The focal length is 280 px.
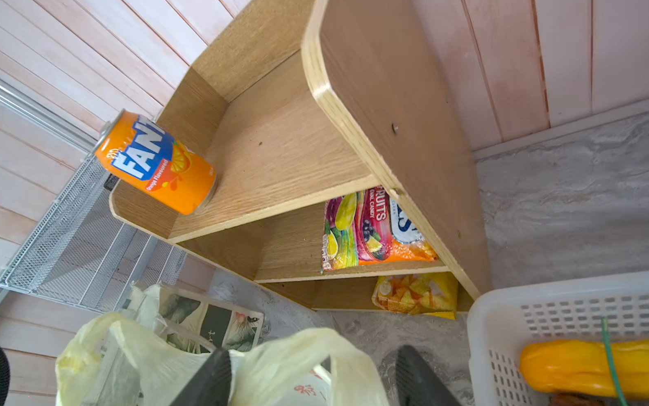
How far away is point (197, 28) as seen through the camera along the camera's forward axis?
17.68 inches

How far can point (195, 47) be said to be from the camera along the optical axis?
476 mm

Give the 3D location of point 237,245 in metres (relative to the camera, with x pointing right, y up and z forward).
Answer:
(-0.141, -0.063, 0.435)

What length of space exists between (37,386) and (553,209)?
1.03 m

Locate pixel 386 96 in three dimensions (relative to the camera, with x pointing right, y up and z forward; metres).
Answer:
(0.042, 0.069, 0.194)

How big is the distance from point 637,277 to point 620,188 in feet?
0.60

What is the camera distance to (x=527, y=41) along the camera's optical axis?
390 mm

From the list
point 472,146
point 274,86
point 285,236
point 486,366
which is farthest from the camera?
point 472,146

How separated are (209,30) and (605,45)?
56.7 centimetres

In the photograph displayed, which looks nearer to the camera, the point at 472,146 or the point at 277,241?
the point at 277,241

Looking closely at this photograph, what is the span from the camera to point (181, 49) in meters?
0.48

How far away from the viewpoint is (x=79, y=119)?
66.1 cm

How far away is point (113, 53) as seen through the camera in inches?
19.95

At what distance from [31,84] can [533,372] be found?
1018 millimetres

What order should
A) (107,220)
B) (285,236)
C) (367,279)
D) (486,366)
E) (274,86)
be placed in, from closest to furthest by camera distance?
(486,366) < (274,86) < (285,236) < (367,279) < (107,220)

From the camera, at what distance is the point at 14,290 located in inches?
22.13

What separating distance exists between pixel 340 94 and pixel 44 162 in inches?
33.82

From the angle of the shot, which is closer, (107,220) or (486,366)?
(486,366)

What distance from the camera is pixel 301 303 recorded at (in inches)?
20.57

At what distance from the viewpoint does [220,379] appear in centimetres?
8.1

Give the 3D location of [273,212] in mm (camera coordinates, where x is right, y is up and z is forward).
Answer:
(-46, -8, 241)

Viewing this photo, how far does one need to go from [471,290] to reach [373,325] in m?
0.21

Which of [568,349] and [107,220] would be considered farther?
[107,220]
